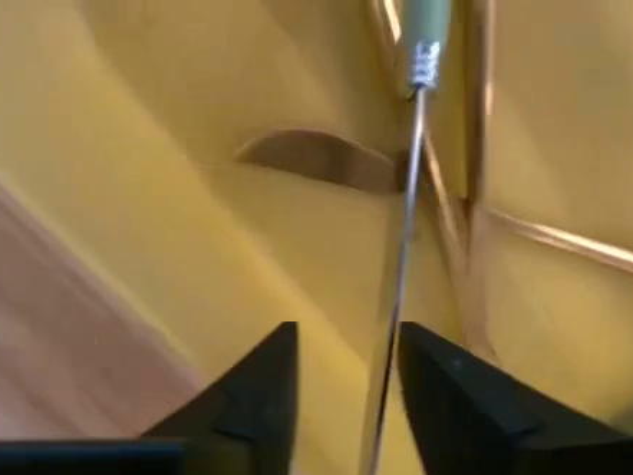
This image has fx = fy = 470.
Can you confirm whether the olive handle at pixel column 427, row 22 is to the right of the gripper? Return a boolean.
true
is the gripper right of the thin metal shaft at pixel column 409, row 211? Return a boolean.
false
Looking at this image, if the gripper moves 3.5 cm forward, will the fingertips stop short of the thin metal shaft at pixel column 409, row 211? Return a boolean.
true
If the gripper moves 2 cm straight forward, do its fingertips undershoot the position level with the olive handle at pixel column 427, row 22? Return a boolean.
true
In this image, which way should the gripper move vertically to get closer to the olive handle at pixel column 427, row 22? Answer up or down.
up
